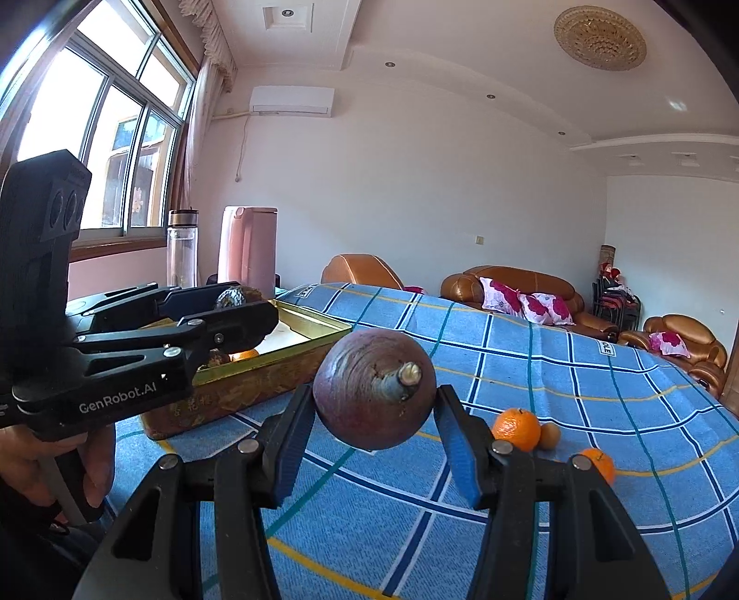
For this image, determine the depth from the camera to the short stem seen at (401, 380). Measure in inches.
3.5
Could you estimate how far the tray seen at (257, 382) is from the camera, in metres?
0.260
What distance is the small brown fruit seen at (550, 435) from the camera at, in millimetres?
207
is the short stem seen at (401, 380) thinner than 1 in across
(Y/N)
Y
